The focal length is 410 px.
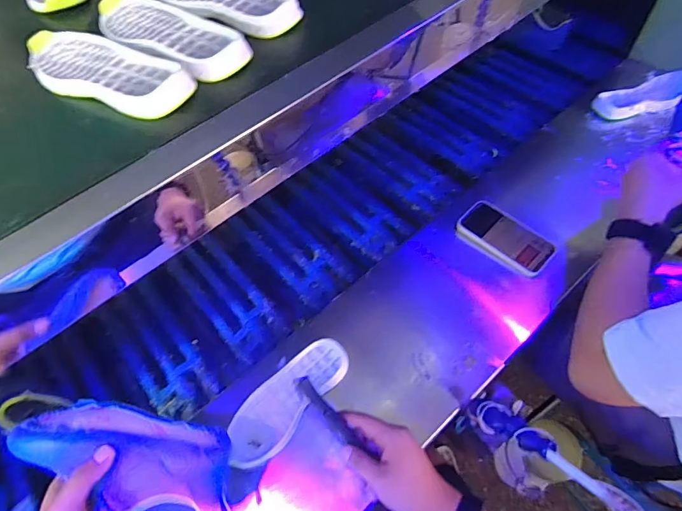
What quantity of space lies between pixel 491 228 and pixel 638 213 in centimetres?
22.0

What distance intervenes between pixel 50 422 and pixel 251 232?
45.8cm

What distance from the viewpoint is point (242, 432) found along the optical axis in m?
0.563

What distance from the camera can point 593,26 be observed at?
1064 millimetres

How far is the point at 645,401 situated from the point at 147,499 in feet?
1.743

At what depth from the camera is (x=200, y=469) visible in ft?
1.334

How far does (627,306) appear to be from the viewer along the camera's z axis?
51.5 centimetres

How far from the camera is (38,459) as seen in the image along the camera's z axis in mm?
395

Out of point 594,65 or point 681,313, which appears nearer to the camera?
point 681,313

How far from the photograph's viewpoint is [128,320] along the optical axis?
0.731m

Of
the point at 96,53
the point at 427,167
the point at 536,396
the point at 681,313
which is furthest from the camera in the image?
the point at 536,396

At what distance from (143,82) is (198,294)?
408 millimetres

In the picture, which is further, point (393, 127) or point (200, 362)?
point (393, 127)

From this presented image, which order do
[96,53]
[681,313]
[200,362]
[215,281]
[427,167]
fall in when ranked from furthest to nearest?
[427,167]
[215,281]
[200,362]
[96,53]
[681,313]

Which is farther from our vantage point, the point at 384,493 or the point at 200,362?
the point at 200,362

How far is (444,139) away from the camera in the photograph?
3.030 ft

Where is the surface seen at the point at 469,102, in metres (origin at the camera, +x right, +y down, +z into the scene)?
(0.307, -0.366, 0.989)

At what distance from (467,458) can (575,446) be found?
66.3cm

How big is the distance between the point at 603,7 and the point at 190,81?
1.084 meters

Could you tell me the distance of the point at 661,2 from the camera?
2.916ft

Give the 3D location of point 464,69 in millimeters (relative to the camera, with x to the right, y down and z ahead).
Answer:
(314, -476, 1053)

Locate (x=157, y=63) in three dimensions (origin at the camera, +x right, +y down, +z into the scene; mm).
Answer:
(-203, -214, 458)

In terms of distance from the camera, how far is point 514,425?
1.478 ft
